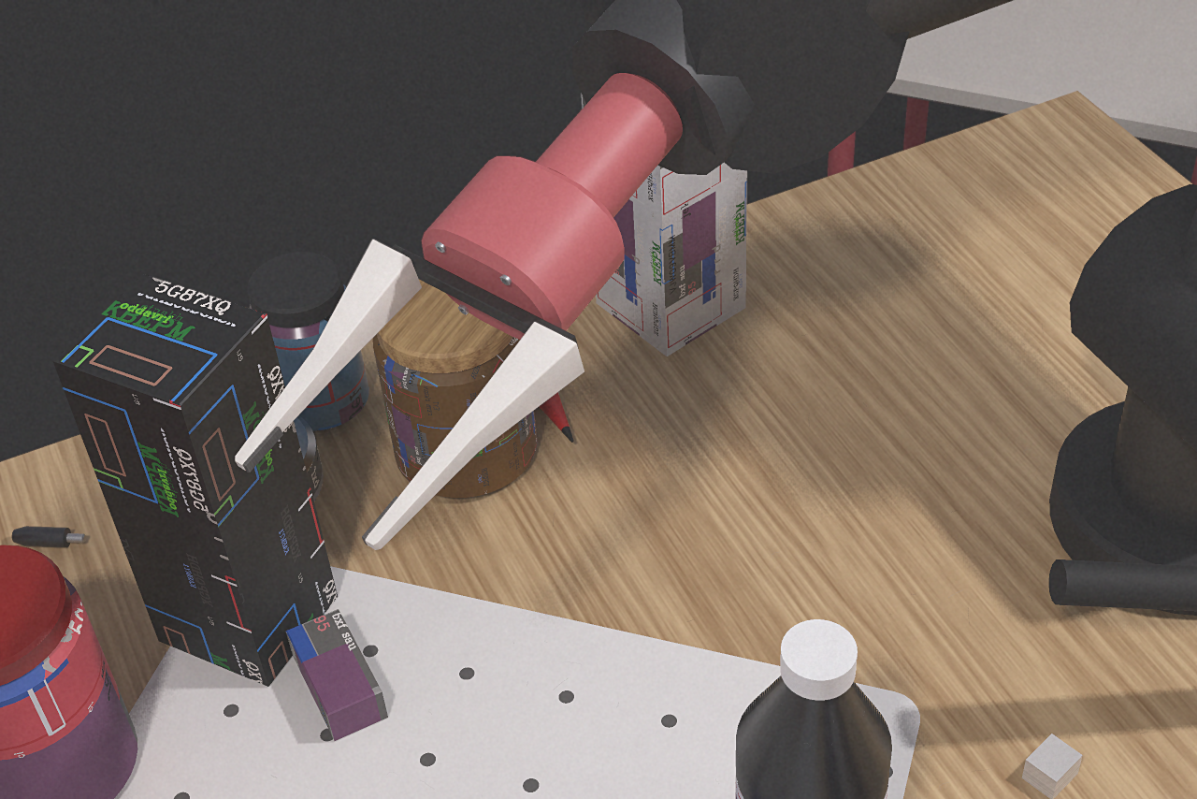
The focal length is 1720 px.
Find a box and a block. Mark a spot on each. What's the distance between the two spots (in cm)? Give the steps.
Box: at (183, 482), depth: about 83.4 cm
Block: at (1051, 766), depth: about 85.9 cm
Offset across the image: about 45.1 cm
Depth offset = 85.9 - 83.4 = 2.5 cm
Straight-line distance = sqrt(offset across the image^2 + depth offset^2) = sqrt(45.1^2 + 2.5^2) = 45.2 cm
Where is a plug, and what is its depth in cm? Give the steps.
Location: (46, 536)
Edges: (12, 535), (85, 538)
Size in the image = sqrt((85 - 12)^2 + (538 - 535)^2) = 73 px
True size: about 4.3 cm
Depth = focal length * true size / size in the image = 1720 * 4.3 / 73 = 101.3 cm
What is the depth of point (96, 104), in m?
2.636
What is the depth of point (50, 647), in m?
0.807
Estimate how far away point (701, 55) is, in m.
0.714
